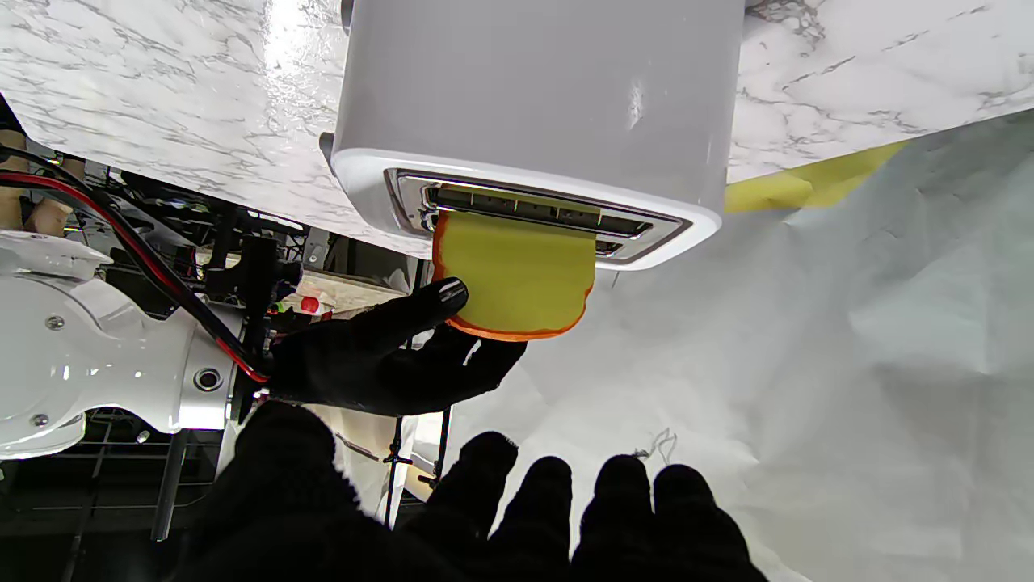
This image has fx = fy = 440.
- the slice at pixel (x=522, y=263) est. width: 10 cm
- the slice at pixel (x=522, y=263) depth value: 27 cm
